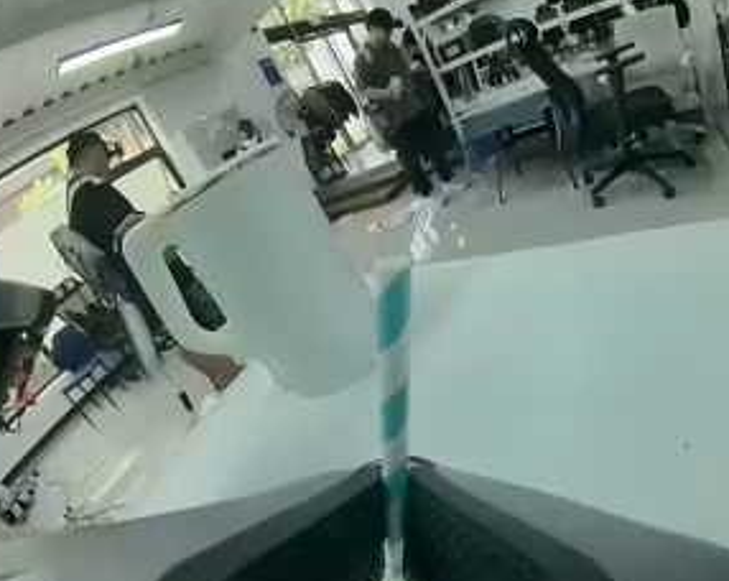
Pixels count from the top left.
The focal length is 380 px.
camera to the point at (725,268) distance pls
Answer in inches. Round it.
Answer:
About 10 inches from the camera.
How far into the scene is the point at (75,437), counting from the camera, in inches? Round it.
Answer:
It's about 134 inches away.
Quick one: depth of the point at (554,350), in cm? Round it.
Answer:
The camera is 29 centimetres from the point at (554,350).
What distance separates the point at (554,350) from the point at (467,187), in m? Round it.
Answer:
Roughly 2.96 metres.
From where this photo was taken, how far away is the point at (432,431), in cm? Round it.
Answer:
Approximately 29 centimetres.
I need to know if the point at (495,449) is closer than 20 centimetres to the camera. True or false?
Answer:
False.
